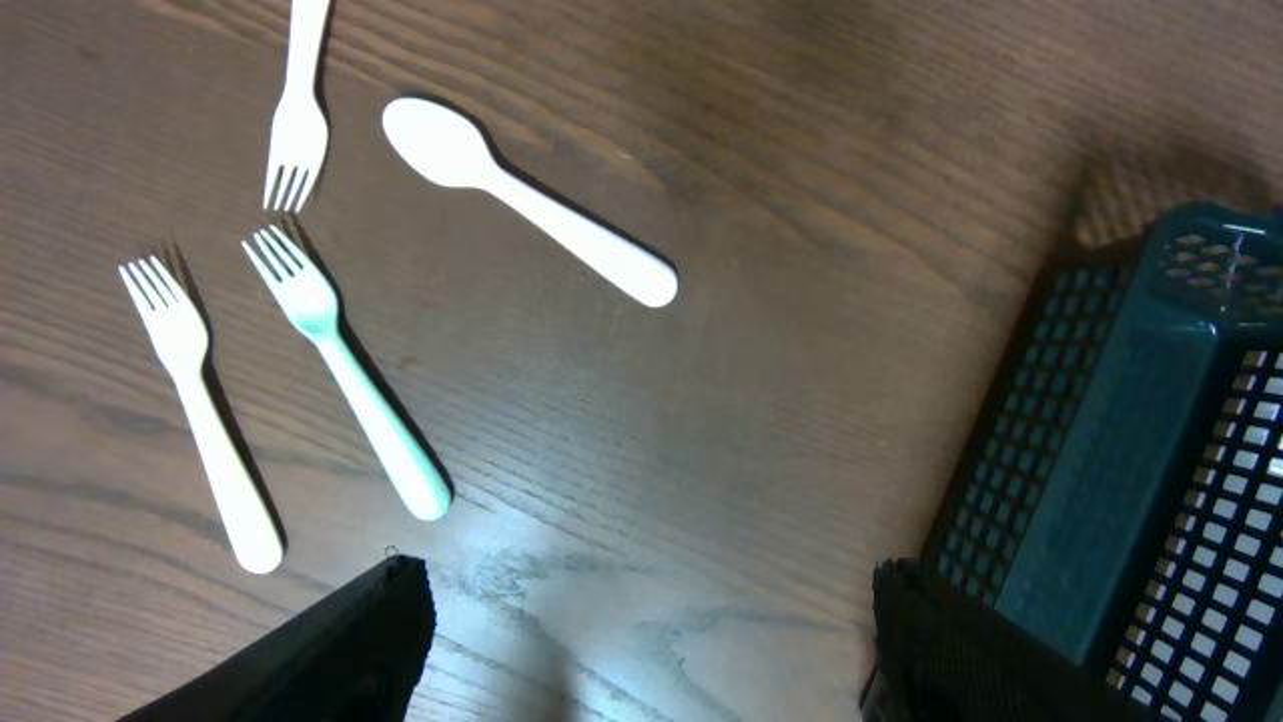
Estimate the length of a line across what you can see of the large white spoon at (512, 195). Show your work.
Physical span ≈ 16.3 cm
Edge pixels: (387, 105), (662, 304)
Span in the image = √((662 - 387)² + (304 - 105)²) = 339 px
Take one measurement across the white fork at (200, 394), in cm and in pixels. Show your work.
Physical span ≈ 16.4 cm
Edge pixels: (146, 259), (271, 568)
Span in the image = √((271 - 146)² + (568 - 259)²) = 333 px
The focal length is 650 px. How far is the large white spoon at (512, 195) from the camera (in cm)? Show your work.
Depth = focal length × physical span / span in the image = 650 × 16.3 / 339 = 31.3 cm
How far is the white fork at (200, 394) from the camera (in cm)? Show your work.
Depth = focal length × physical span / span in the image = 650 × 16.4 / 333 = 32.0 cm
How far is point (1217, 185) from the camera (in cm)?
32.8
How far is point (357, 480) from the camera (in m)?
0.327
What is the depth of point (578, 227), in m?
0.318
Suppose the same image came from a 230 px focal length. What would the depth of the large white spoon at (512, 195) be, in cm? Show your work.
Depth = focal length × physical span / span in the image = 230 × 16.3 / 339 = 11.1 cm
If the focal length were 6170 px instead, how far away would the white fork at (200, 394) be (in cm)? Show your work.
Depth = focal length × physical span / span in the image = 6170 × 16.4 / 333 = 303.9 cm
